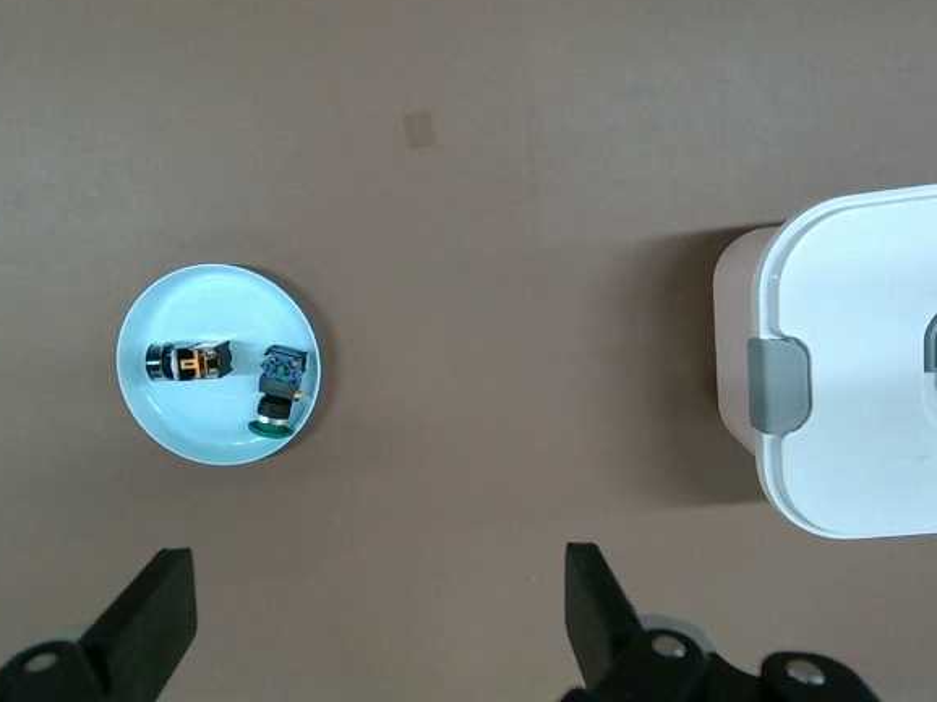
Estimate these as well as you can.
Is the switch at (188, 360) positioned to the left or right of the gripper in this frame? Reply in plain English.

To center on the switch at (188, 360), the arm must translate left.

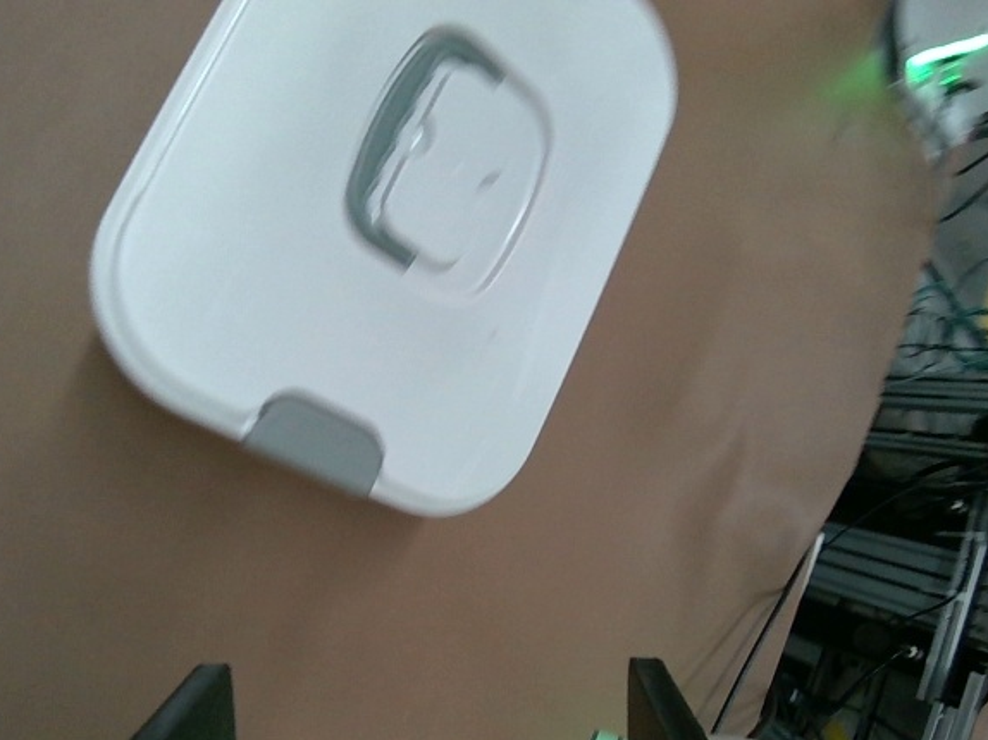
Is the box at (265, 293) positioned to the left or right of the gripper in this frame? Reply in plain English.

To center on the box at (265, 293), the arm must translate left.

